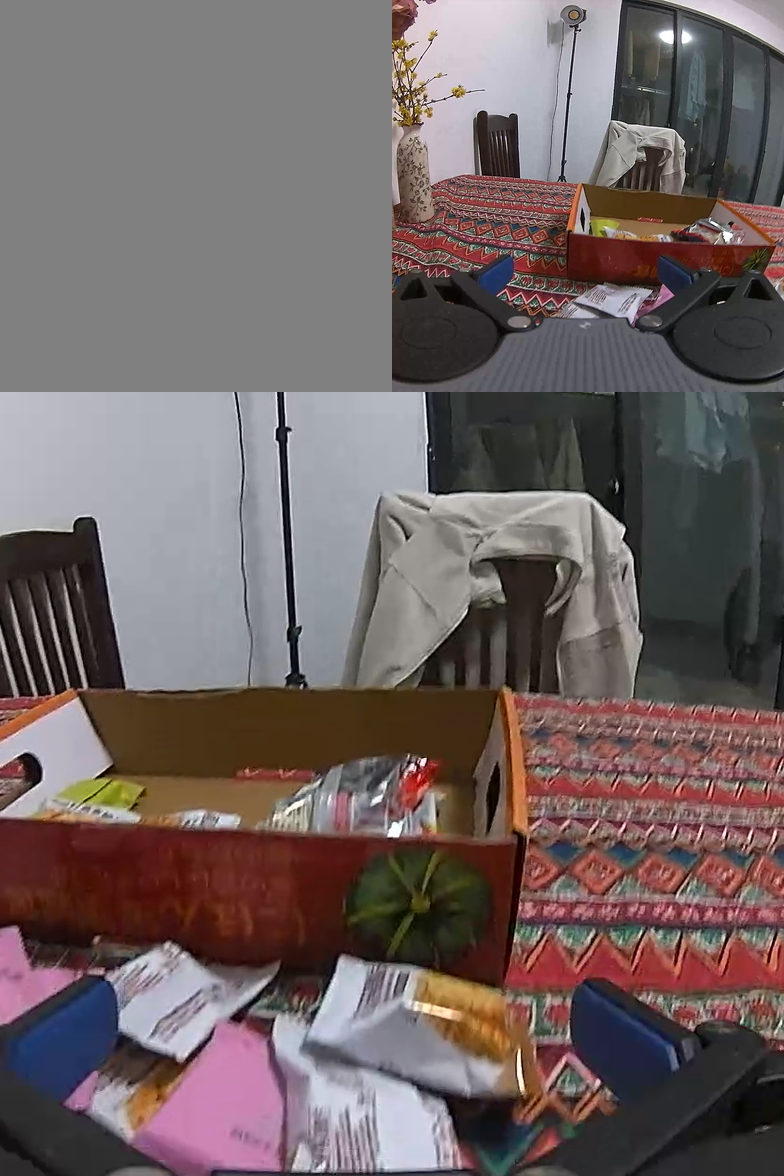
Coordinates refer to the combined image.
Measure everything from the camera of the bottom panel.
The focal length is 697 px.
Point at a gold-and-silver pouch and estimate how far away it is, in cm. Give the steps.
Pixel: (420, 1032)
Edges: (322, 995), (528, 1062)
Apparent size = √((528 - 322)² + (1062 - 995)²) = 217 px
True size ≈ 7.2 cm
Depth = focal length · true size / apparent size = 697 · 7.2 / 217 = 23.1 cm
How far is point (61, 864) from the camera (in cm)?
29.2
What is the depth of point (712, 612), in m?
2.004
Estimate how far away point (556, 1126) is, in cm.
20.9
